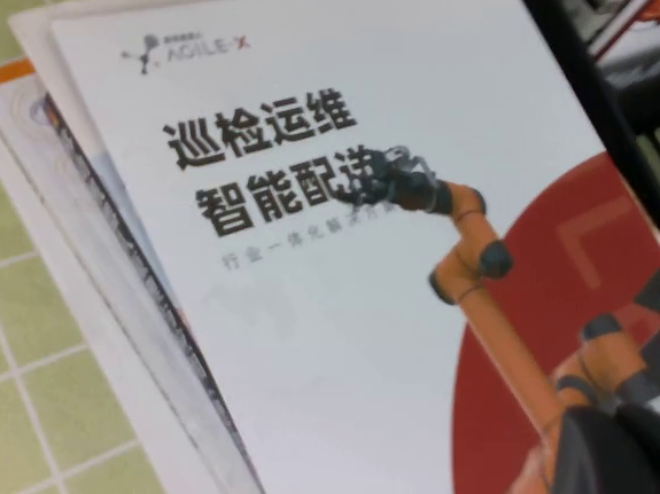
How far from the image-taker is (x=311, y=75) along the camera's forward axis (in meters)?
0.280

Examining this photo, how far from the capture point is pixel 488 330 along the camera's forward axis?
0.273 meters

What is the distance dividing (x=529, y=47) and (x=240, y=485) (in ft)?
0.766

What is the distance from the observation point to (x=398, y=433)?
24.7cm

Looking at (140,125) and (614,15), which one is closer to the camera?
(140,125)

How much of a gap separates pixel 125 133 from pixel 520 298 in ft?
0.543

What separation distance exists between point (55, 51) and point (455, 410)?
0.190 metres

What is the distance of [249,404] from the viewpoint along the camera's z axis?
23.0cm

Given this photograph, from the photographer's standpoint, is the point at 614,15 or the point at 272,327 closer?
the point at 272,327

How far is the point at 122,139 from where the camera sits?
0.785 feet

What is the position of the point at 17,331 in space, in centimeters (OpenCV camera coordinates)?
(-12.0, 3.3, 26.9)

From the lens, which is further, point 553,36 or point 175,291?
point 553,36

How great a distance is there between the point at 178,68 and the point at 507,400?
17.6cm

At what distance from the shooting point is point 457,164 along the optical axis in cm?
29.4

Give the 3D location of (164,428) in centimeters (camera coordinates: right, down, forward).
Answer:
(-5.5, 6.1, 23.1)

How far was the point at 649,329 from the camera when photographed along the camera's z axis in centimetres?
30.1

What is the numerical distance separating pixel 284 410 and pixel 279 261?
0.053m

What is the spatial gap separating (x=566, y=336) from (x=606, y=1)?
0.183 meters

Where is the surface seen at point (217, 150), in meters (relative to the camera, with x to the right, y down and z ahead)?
(-0.041, -0.035, 0.253)

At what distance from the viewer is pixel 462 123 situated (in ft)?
0.988

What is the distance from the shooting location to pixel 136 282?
0.768ft
